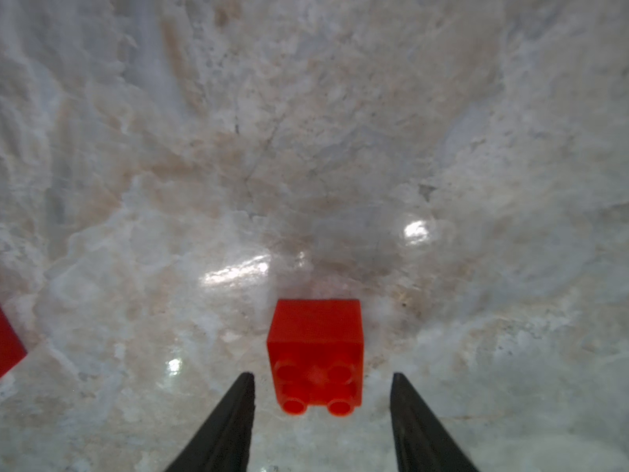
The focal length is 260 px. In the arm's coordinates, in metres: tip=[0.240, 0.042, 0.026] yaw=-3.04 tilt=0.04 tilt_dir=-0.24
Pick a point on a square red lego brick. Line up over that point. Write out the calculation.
Square red lego brick: pixel (315, 338)
Spot straight below the gripper: (329, 387)
Error right in the image ≈ -0.005 m
Error up in the image ≈ 0.021 m
Image right, in the arm's axes = (cos(yaw), sin(yaw)) = (cos(-3.04), sin(-3.04)) = (-0.995, -0.101)
Image up, in the arm's axes = (-sin(yaw), cos(yaw)) = (0.101, -0.995)
Move = error right × image right + error up × image up = -0.005 × (-0.995, -0.101) + 0.021 × (0.101, -0.995) = (0.007, -0.020) m
Goal = tip + move = (0.240, 0.042) + (0.007, -0.020) = (0.247, 0.022) m
Distance to move = √(0.007² + (-0.020)²) = 0.021 m
Already lined up (within 0.02 m)? 0.021 ≥ 0.02, so no
